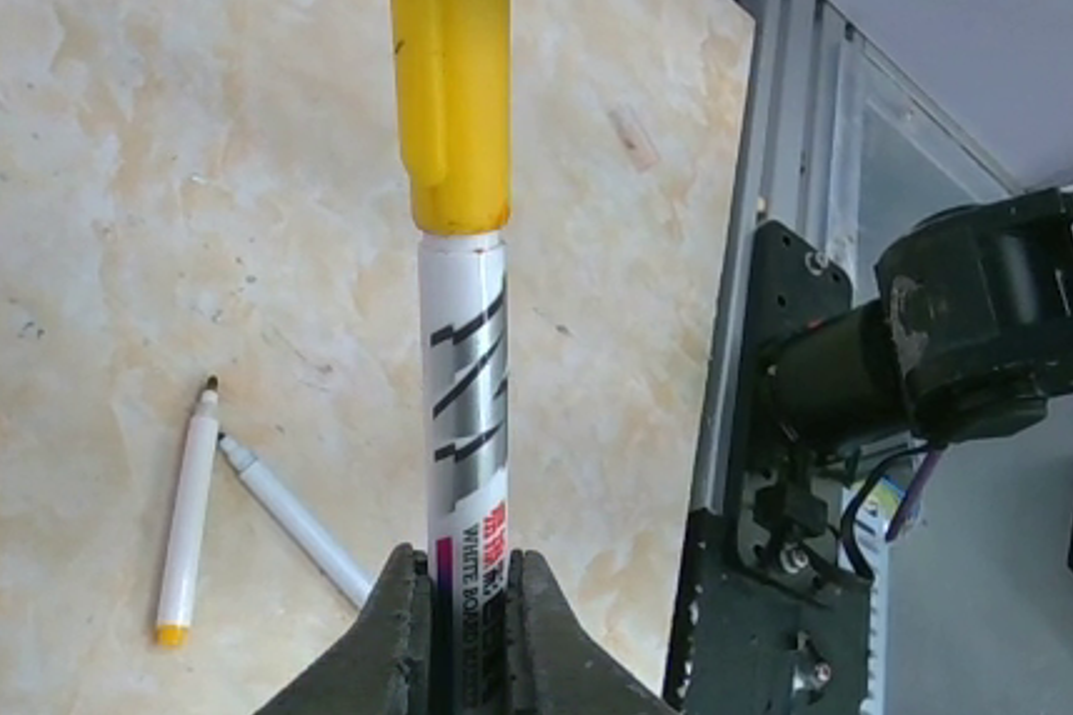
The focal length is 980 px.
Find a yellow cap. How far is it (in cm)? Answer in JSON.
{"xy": [448, 11], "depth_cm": 9.3}
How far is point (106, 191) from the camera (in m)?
0.320
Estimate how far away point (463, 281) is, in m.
0.106
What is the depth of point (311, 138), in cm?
37.3
